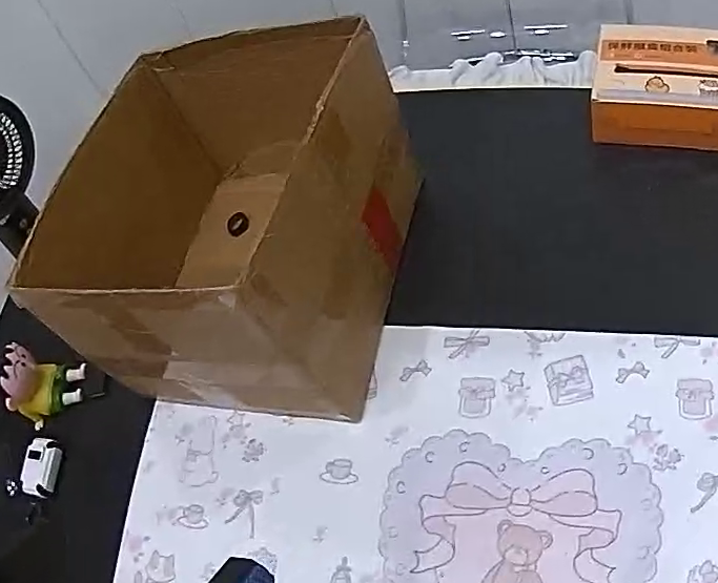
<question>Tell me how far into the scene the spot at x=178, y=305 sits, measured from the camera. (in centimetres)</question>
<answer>The distance from the camera to the spot at x=178, y=305 is 44.2 centimetres.</answer>
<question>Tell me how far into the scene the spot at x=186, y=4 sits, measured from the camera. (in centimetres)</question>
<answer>The distance from the camera to the spot at x=186, y=4 is 160.6 centimetres.</answer>
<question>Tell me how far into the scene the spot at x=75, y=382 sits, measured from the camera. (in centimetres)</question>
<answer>The distance from the camera to the spot at x=75, y=382 is 73.5 centimetres.</answer>
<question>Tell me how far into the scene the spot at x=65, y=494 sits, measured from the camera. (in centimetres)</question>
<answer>The distance from the camera to the spot at x=65, y=494 is 66.6 centimetres.</answer>
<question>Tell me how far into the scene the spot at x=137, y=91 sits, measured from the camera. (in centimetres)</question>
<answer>The distance from the camera to the spot at x=137, y=91 is 65.9 centimetres.</answer>
